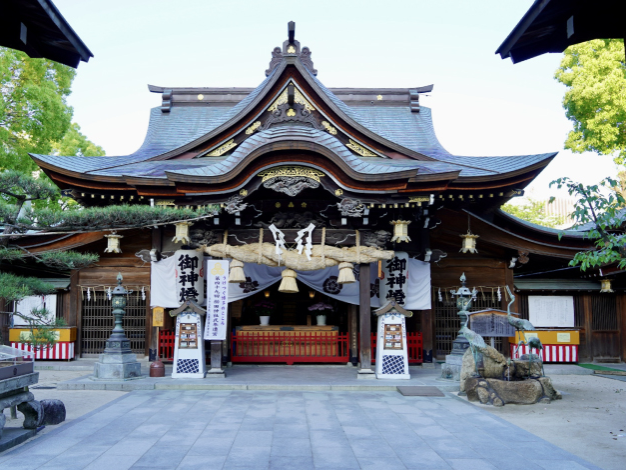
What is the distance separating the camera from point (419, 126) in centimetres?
1740

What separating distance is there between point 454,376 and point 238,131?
319 inches

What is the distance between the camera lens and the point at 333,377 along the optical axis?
39.1ft

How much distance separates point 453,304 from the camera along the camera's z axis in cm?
1487

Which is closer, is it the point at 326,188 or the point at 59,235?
the point at 326,188

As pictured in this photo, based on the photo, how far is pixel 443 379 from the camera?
11521 millimetres

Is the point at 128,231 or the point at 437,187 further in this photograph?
the point at 128,231

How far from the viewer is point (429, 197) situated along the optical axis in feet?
38.4

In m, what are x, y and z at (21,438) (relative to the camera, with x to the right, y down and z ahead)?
(-3.83, 2.67, 6.70)

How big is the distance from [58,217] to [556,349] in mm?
13601

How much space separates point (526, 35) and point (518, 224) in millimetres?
9975

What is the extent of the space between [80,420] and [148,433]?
146 centimetres

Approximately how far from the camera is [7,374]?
6.59 meters

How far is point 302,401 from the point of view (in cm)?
958

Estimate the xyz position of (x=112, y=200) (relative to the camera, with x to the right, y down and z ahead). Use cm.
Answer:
(-530, -91, 1351)

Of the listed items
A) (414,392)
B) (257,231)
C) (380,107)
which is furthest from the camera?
(380,107)

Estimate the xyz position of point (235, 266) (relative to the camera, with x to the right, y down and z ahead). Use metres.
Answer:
(-1.79, 0.72, 11.77)

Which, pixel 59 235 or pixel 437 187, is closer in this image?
pixel 437 187

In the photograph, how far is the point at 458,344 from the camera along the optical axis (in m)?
11.9

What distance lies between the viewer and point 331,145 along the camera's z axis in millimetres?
11562

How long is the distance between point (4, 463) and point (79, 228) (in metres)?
3.19

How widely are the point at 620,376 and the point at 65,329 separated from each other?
14638mm

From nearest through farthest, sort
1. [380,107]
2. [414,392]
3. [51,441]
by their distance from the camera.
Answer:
[51,441], [414,392], [380,107]
